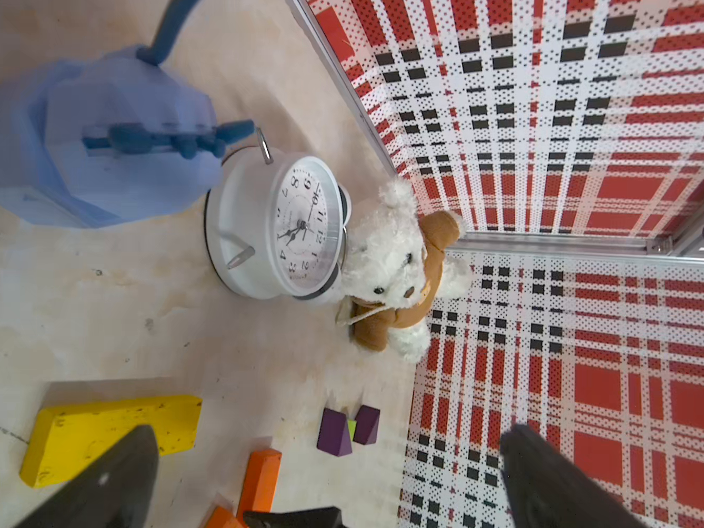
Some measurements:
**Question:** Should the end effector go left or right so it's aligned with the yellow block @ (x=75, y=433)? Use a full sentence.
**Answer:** The lateral correction needed for the yellow block @ (x=75, y=433) is to the left.

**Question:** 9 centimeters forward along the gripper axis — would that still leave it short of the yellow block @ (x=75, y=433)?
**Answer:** No

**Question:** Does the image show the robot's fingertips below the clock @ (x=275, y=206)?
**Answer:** Yes.

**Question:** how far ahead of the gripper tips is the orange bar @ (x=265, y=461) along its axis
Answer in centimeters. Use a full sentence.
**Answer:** Only counting the approach direction, the orange bar @ (x=265, y=461) is forward of the fingertip plane by 12.8 centimeters.

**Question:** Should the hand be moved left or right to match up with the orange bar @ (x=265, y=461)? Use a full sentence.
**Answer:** With respect to the fingers, the orange bar @ (x=265, y=461) is located on the left.

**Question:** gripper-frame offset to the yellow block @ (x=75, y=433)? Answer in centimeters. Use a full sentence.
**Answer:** The fingertips will meet the yellow block @ (x=75, y=433) after a gripper-frame move of 12.0 centimeters to the left, 6.3 centimeters down and 5.1 centimeters forward.

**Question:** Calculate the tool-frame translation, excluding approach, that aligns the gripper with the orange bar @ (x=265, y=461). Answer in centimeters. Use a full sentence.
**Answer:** The in-plane displacement from the gripper axis to the orange bar @ (x=265, y=461) amounts to 5.2 centimeters to the left and 20.0 centimeters down.

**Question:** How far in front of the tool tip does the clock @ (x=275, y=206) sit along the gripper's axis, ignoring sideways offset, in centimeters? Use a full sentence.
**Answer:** The forward offset of the clock @ (x=275, y=206) from the gripper's fingertips along the gripper's pointing direction is 15.3 centimeters.

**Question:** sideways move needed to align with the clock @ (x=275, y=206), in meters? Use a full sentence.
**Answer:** In the left-right direction, the clock @ (x=275, y=206) is displaced from the claw by 0.033 meters to the left.

